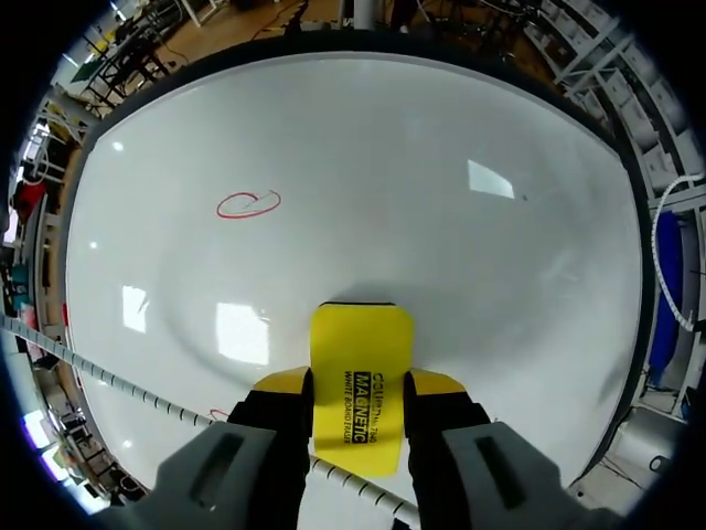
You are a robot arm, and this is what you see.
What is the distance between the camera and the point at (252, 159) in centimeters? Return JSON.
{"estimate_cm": 13.7}
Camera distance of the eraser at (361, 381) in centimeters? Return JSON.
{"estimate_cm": 9.6}
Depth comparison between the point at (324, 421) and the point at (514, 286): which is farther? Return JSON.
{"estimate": "point at (514, 286)"}
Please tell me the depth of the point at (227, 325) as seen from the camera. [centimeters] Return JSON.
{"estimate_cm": 13.3}
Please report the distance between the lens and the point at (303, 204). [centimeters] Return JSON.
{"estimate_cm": 13.6}
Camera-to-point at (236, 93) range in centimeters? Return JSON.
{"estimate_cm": 13.9}
